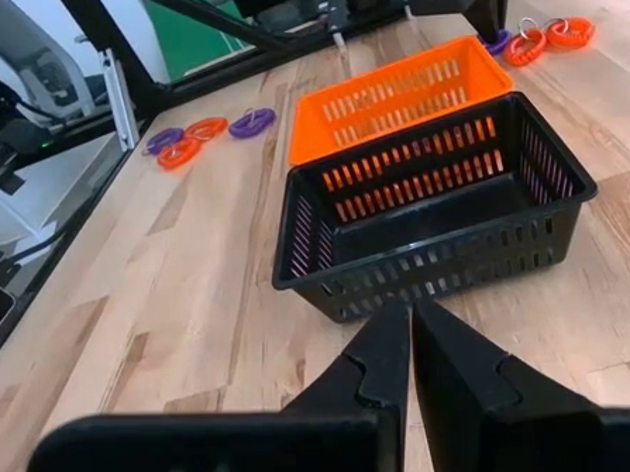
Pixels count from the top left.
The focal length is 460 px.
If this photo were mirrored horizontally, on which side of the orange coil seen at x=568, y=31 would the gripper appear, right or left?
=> Right
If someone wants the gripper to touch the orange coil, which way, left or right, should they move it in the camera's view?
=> Right
